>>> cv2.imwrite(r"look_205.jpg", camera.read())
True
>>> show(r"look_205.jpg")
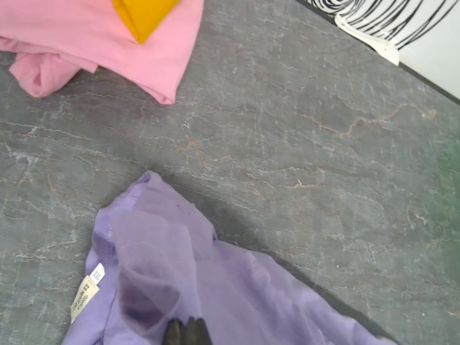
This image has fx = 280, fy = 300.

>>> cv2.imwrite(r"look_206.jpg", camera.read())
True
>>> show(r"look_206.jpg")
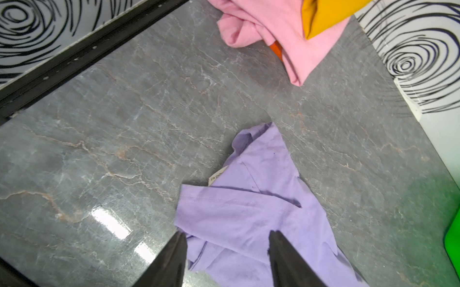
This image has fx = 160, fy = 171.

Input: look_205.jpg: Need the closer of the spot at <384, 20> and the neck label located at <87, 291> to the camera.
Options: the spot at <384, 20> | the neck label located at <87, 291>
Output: the neck label located at <87, 291>
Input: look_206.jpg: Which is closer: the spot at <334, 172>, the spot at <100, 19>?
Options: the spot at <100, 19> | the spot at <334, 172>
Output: the spot at <100, 19>
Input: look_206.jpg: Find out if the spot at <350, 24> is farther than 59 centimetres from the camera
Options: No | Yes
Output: No
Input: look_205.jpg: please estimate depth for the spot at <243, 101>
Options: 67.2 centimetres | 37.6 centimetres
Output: 37.6 centimetres
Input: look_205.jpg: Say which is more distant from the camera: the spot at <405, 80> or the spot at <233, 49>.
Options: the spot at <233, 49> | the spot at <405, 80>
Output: the spot at <405, 80>
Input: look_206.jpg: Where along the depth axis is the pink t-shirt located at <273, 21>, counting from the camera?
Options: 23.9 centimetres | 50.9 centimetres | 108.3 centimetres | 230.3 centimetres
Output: 23.9 centimetres
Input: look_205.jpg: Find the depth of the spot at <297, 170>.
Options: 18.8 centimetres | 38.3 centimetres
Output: 38.3 centimetres
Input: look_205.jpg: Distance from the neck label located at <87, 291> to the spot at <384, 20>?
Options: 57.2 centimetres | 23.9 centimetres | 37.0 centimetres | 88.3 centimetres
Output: 57.2 centimetres
